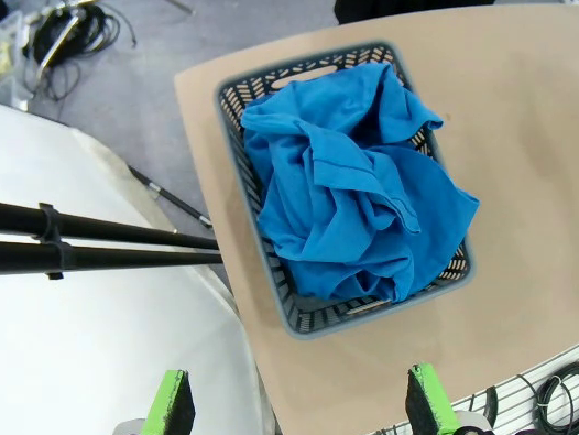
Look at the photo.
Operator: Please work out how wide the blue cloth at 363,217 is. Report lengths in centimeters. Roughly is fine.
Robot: Somewhere near 20 centimeters.
